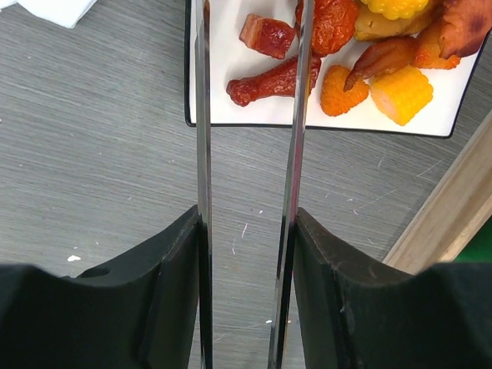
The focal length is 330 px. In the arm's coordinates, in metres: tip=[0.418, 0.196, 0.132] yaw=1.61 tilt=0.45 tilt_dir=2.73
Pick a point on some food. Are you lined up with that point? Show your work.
Food: pixel (328, 14)
Going straight down, the gripper lands at: (218, 127)
Error right in the image ≈ 0.064 m
Error up in the image ≈ 0.080 m
Image right, in the arm's axes = (cos(yaw), sin(yaw)) = (cos(1.61), sin(1.61)) = (-0.039, 0.999)
Image up, in the arm's axes = (-sin(yaw), cos(yaw)) = (-0.999, -0.039)
Move = error right · image right + error up · image up = 0.064 · (-0.039, 0.999) + 0.080 · (-0.999, -0.039) = (-0.082, 0.061) m
New position = tip + move = (0.418, 0.196) + (-0.082, 0.061) = (0.336, 0.257) m
Length of the move = √((-0.082)² + 0.061²) = 0.102 m
Lined up (within 0.02 m)? 0.102 ≥ 0.02, so no
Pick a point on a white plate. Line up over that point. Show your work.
White plate: pixel (232, 60)
Going straight down, the gripper lands at: (218, 127)
Error right in the image ≈ 0.009 m
Error up in the image ≈ 0.053 m
Image right, in the arm's axes = (cos(yaw), sin(yaw)) = (cos(1.61), sin(1.61)) = (-0.039, 0.999)
Image up, in the arm's axes = (-sin(yaw), cos(yaw)) = (-0.999, -0.039)
Move = error right · image right + error up · image up = 0.009 · (-0.039, 0.999) + 0.053 · (-0.999, -0.039) = (-0.053, 0.007) m
New position = tip + move = (0.418, 0.196) + (-0.053, 0.007) = (0.365, 0.203) m
Length of the move = √((-0.053)² + 0.007²) = 0.053 m
Already lined up (within 0.02 m)? 0.053 ≥ 0.02, so no
